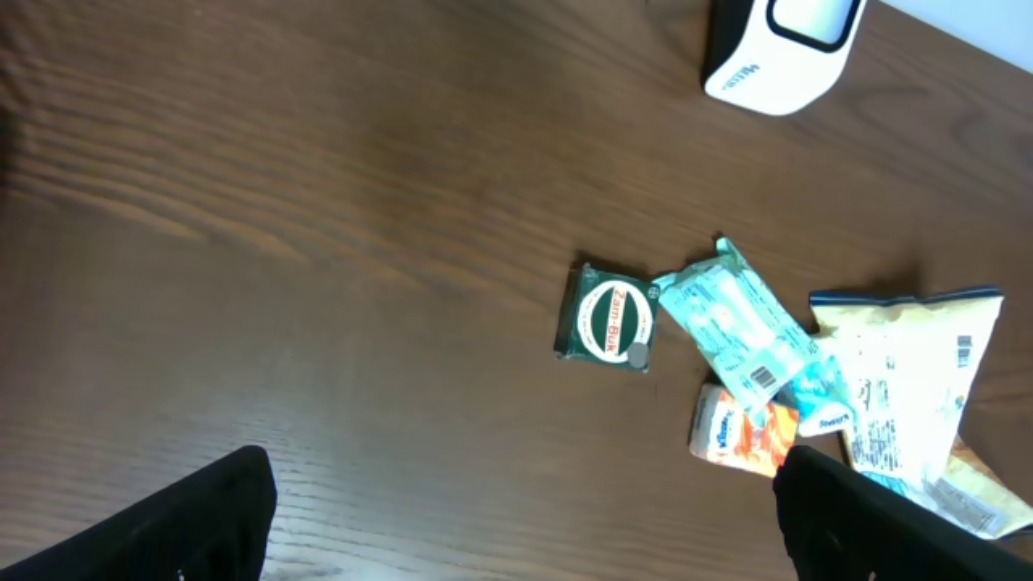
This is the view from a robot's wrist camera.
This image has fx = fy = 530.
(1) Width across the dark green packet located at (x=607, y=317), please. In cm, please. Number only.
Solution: 6.5
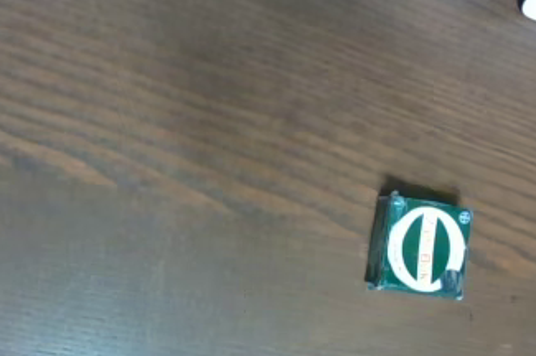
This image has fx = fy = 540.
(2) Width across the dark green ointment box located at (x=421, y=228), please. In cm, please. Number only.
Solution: 6.6
